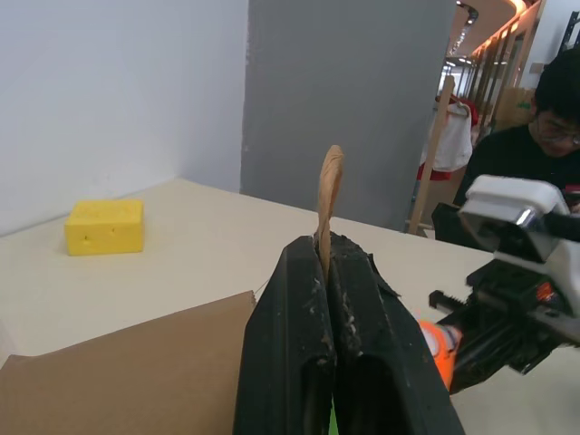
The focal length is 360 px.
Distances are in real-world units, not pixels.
I'd like to know the distance between point [353, 309] and point [72, 217].
~54.8 centimetres

camera to point [343, 241] distance pls
~8.3 centimetres

Assess if point [505, 216] is at a larger distance from the camera than point [72, 217]. (yes/no)
no

How far into the scene is point [565, 231], counting from the camera?
~16.5 centimetres

Tell me the distance between the camera and point [458, 306].
~22.4 centimetres

In this picture, how far from the camera is point [504, 281]?
~19.7 centimetres

How far does the camera sit from point [353, 309]?
~6.2 centimetres

